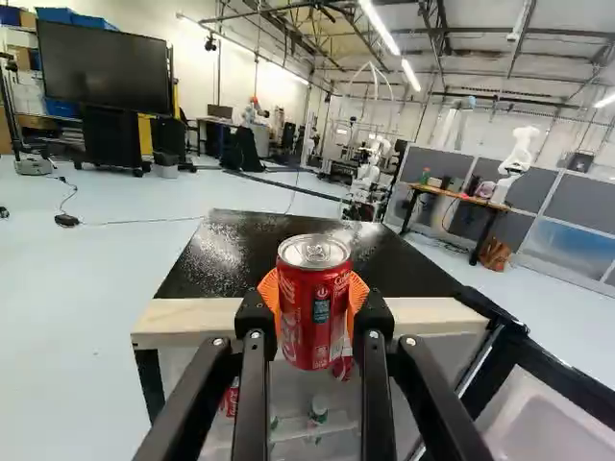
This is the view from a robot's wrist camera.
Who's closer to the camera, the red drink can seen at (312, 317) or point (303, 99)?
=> red drink can seen at (312, 317)
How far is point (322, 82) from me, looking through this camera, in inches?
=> 298.6
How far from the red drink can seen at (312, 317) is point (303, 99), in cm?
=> 888.9
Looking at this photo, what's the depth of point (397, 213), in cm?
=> 355.7
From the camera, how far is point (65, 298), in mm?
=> 1178
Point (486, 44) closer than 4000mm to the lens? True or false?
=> false
